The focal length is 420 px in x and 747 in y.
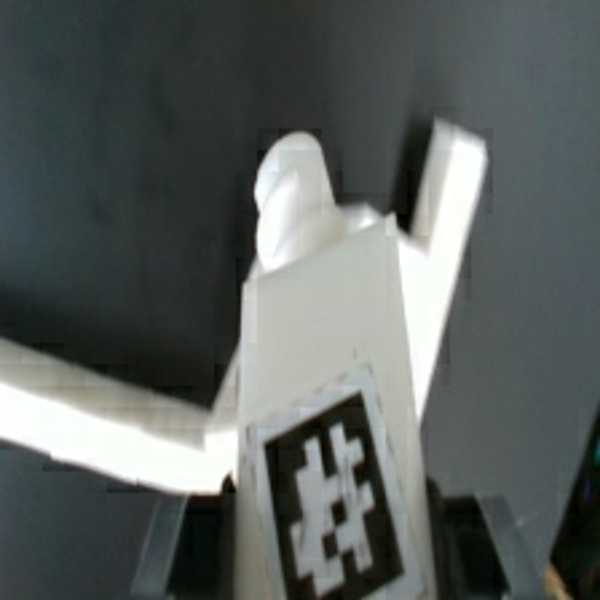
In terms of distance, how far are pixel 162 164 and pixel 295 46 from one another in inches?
3.26

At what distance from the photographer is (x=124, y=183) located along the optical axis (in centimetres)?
23.6

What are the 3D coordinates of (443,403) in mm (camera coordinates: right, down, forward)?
(95, 41, 289)

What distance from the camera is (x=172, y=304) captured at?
251 millimetres

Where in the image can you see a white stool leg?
(322, 349)

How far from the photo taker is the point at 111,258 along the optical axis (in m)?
0.242

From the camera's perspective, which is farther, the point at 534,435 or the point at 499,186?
the point at 534,435

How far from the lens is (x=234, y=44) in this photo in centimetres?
22.9

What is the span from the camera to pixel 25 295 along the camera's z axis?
240mm

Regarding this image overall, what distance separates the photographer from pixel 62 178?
0.232 metres

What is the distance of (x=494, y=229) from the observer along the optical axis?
268 mm

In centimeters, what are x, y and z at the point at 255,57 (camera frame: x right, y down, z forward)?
(-2.6, -7.3, 23.1)

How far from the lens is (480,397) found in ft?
0.955

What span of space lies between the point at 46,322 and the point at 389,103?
0.210m

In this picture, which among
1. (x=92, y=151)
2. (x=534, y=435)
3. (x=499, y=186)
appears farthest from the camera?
(x=534, y=435)

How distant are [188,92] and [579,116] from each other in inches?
9.24

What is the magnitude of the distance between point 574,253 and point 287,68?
0.199 meters

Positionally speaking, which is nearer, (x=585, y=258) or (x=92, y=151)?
(x=92, y=151)
